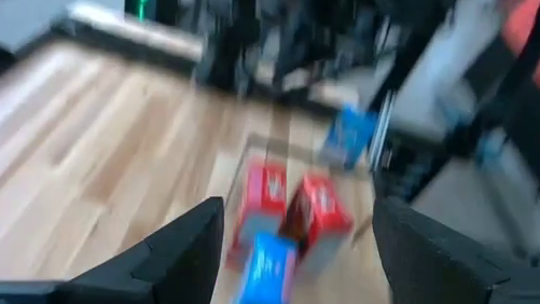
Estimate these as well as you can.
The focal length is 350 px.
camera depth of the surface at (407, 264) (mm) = 85
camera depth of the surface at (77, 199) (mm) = 496
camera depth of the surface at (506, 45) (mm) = 3091
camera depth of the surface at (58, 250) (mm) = 438
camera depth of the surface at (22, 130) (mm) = 552
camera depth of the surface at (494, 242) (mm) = 2022
